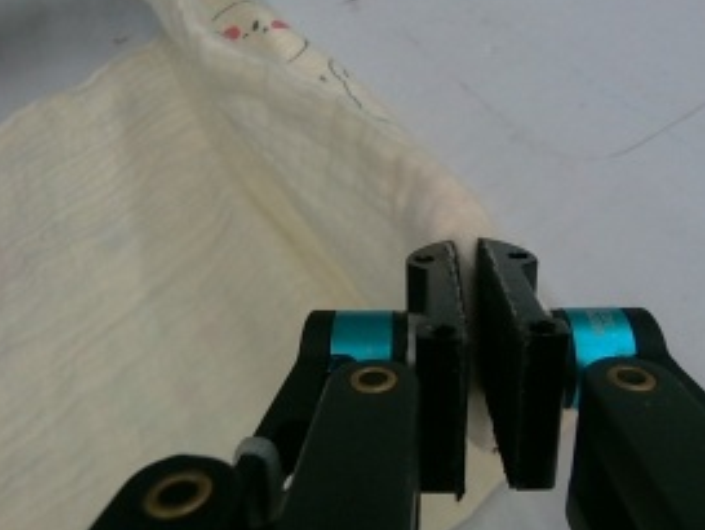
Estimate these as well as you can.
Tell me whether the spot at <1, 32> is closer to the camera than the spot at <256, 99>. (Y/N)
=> N
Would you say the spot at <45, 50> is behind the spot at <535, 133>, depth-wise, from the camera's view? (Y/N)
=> Y
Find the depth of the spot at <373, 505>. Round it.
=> 2 in from the camera.
